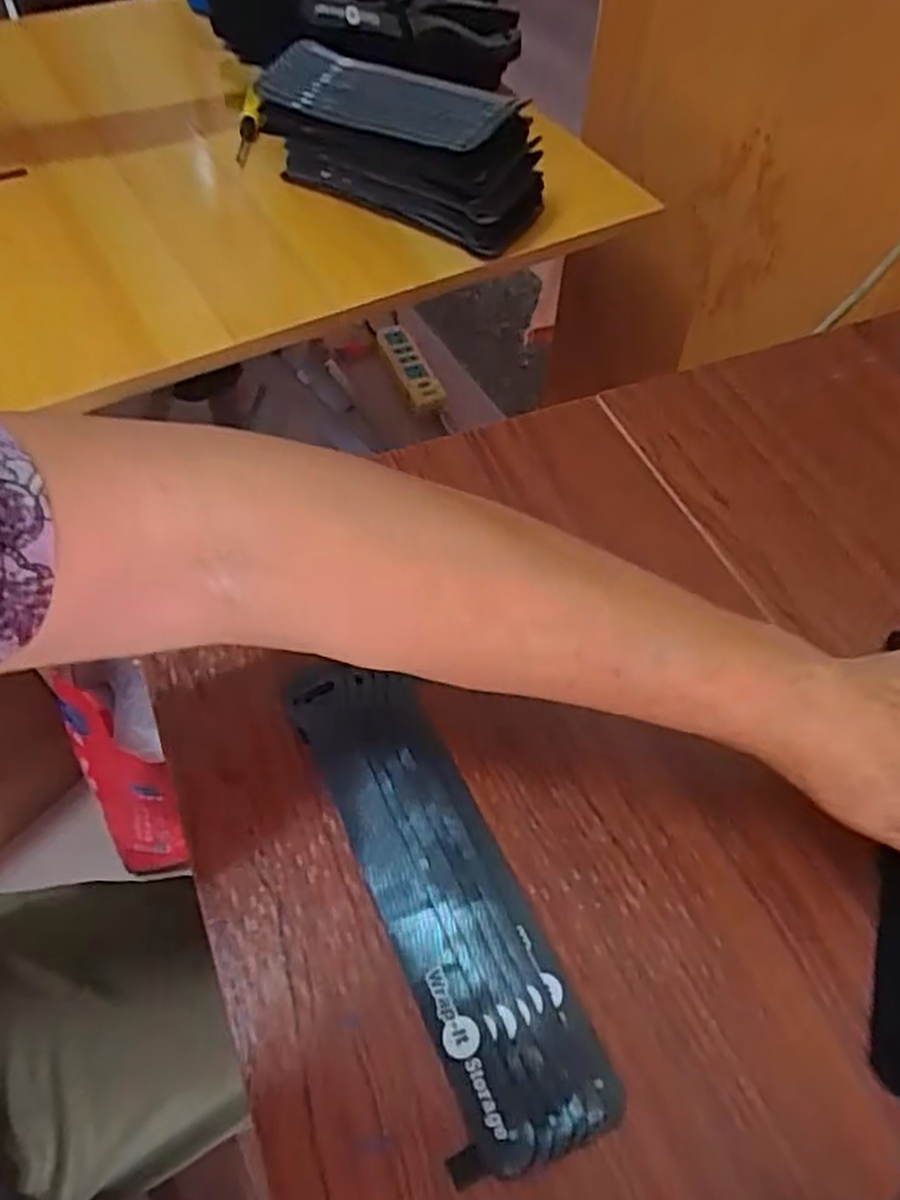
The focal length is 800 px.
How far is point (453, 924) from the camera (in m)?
0.31
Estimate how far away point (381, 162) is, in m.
0.57
